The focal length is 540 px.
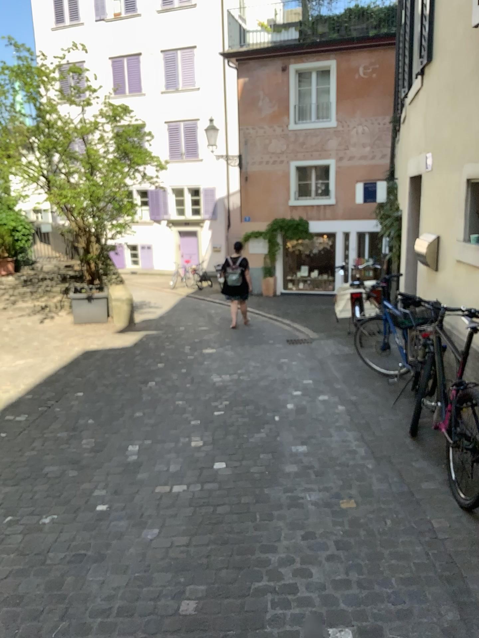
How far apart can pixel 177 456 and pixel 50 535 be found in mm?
1149

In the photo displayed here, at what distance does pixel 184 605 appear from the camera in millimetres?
2285

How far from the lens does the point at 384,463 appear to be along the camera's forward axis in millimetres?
3584

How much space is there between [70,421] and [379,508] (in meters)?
2.88

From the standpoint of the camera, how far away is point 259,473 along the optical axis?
353cm

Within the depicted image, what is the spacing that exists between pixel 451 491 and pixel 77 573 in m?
2.11

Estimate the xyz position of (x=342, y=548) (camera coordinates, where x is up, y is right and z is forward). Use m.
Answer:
(-1.13, 0.50, 2.63)

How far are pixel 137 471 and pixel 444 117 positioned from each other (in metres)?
3.80

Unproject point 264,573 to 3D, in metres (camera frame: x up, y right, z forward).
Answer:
(-1.18, 0.11, 2.47)

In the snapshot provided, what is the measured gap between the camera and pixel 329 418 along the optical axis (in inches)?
177

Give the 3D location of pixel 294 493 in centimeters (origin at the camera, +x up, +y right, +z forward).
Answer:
(-106, 32, 322)

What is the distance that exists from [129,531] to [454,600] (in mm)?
1633

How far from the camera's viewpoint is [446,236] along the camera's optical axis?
4637mm

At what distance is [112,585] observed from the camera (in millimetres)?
2451

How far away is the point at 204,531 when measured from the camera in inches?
113

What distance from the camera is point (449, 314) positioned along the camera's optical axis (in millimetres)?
4457

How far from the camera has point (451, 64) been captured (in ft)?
14.4
